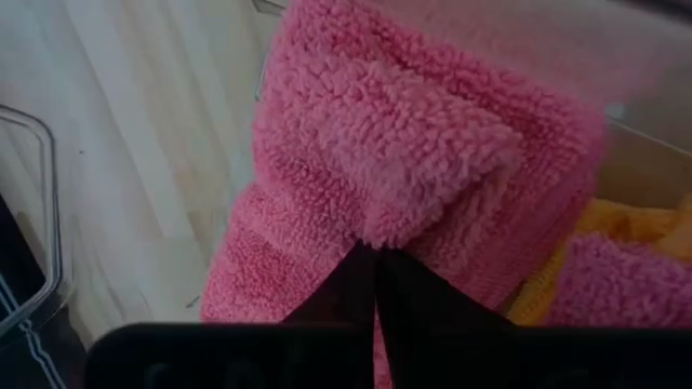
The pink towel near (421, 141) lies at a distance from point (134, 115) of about 0.142 metres.
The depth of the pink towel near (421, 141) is 0.088 metres.
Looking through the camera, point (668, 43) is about 0.092 metres away.
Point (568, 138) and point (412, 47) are 0.047 metres apart.
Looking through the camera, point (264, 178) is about 0.115 metres away.
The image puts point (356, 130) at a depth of 0.094 metres.
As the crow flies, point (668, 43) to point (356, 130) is 0.085 metres.
